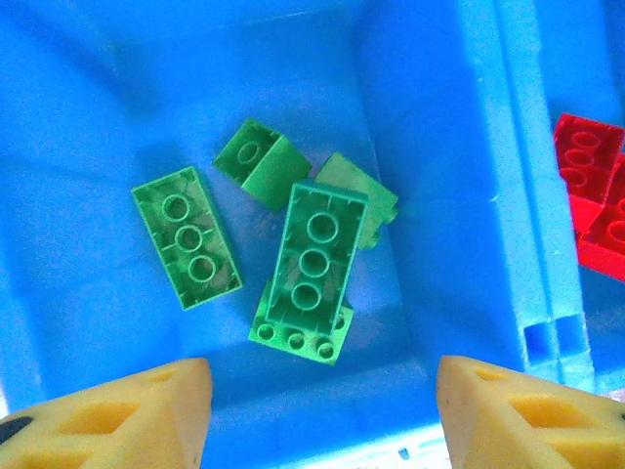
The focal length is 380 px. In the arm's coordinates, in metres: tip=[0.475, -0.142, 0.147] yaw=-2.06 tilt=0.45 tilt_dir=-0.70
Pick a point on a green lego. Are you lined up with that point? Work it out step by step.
Green lego: pixel (179, 214)
Going straight down, the gripper lands at: (305, 312)
Offset right in the picture ≈ -0.061 m
Offset up in the picture ≈ 0.046 m
Picture right, in the arm's axes = (cos(yaw), sin(yaw)) = (cos(-2.06), sin(-2.06)) = (-0.470, -0.883)
Picture up, in the arm's axes = (-sin(yaw), cos(yaw)) = (0.883, -0.470)
Move = offset right × picture right + offset up × picture up = -0.061 × (-0.470, -0.883) + 0.046 × (0.883, -0.470) = (0.069, 0.032) m
Target = tip + move = (0.475, -0.142) + (0.069, 0.032) = (0.544, -0.110) m
Length of the move = √(0.069² + 0.032²) = 0.076 m
Lined up (within 0.02 m)? 0.076 ≥ 0.02, so no
